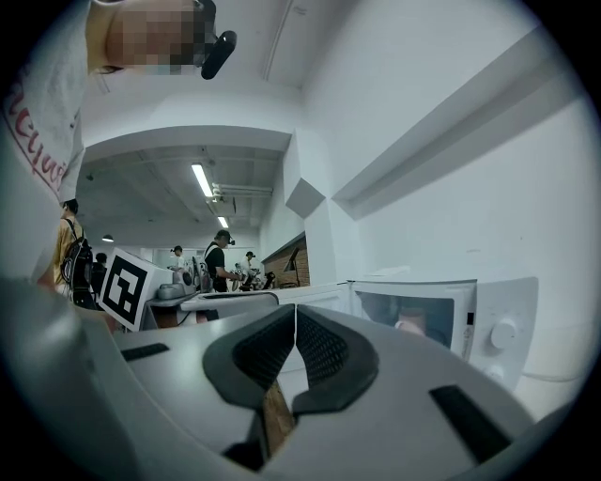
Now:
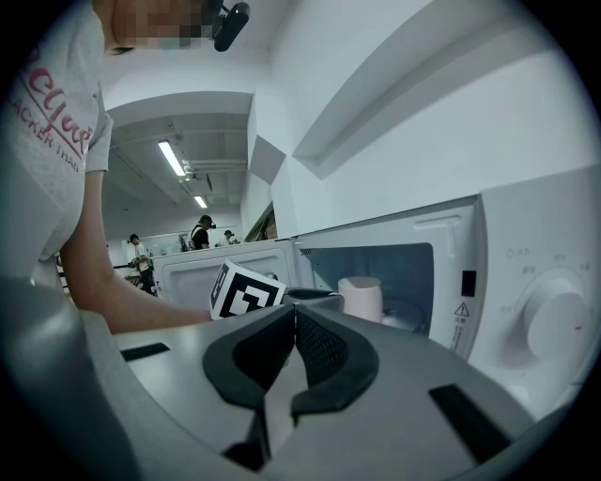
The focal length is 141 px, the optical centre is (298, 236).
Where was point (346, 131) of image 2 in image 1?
[381, 181]
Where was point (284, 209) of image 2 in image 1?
[318, 244]
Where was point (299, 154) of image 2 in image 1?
[337, 197]
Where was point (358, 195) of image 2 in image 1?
[391, 240]
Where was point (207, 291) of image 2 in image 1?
hidden
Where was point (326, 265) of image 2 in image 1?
[370, 302]
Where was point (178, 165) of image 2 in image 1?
[208, 187]
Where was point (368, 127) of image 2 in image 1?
[402, 181]
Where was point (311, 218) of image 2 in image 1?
[347, 256]
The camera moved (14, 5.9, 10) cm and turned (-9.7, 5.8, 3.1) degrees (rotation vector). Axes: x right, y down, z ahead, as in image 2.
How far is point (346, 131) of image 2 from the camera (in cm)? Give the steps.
Same point in image 1: (381, 181)
Lens distortion: too large to triangulate
Estimated depth ~ 55.0 cm
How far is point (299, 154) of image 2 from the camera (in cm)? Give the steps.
Same point in image 1: (337, 197)
Lens distortion: too large to triangulate
Estimated depth ~ 73.1 cm
